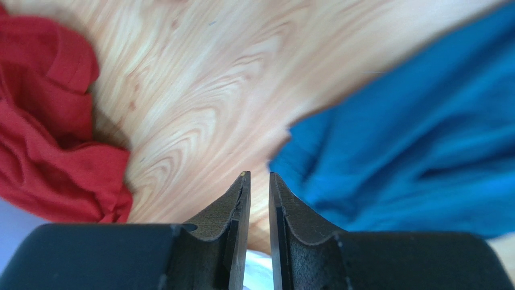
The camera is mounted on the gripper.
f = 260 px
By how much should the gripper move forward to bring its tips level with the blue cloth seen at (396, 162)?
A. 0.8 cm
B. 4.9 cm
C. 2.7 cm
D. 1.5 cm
B
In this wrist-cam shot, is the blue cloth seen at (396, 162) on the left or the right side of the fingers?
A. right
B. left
A
